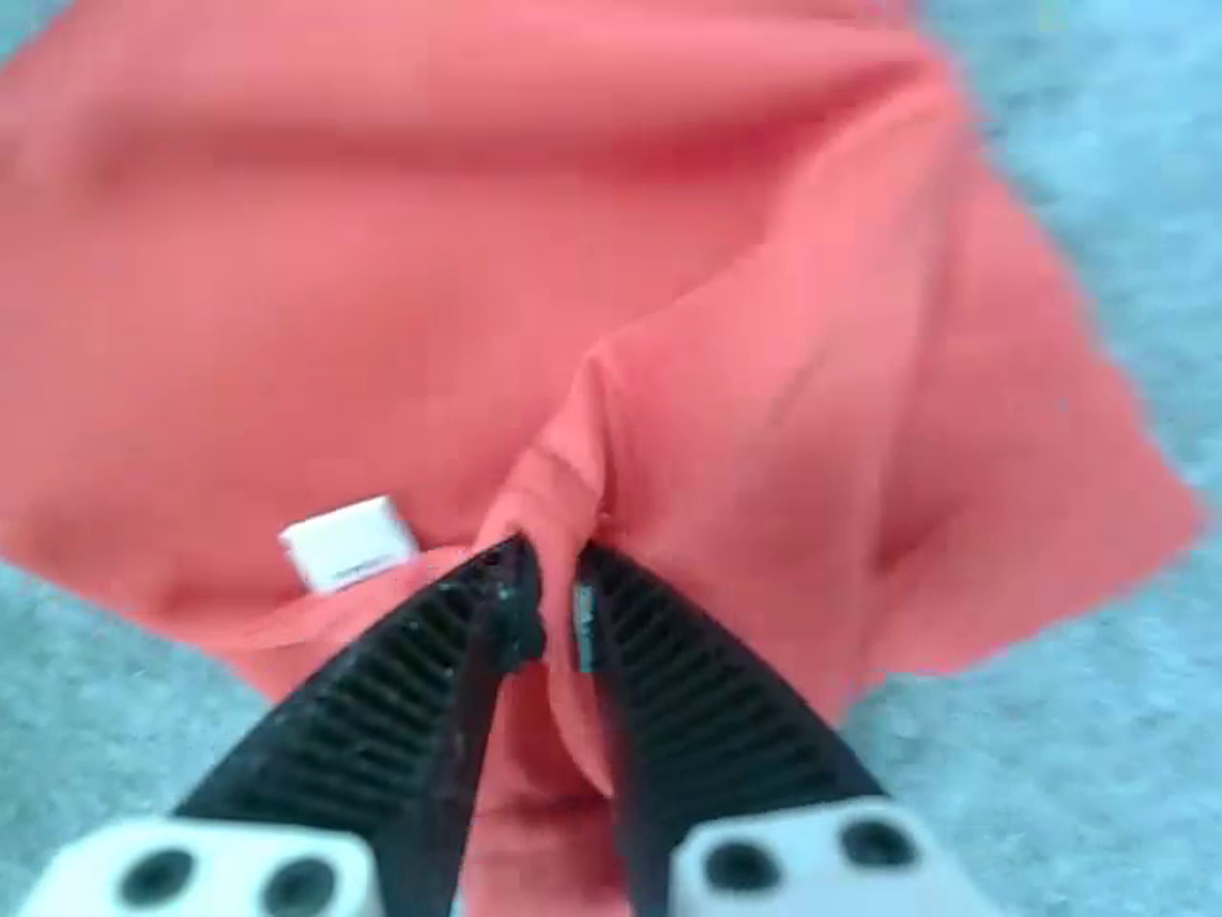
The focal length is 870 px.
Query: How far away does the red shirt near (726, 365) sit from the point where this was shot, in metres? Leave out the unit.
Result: 0.148
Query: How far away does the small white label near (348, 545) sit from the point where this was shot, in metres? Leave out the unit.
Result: 0.157
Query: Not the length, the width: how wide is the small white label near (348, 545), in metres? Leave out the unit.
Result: 0.014
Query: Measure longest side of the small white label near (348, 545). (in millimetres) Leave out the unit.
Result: 22
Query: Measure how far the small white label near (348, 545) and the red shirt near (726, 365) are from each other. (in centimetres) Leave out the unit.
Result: 7.5
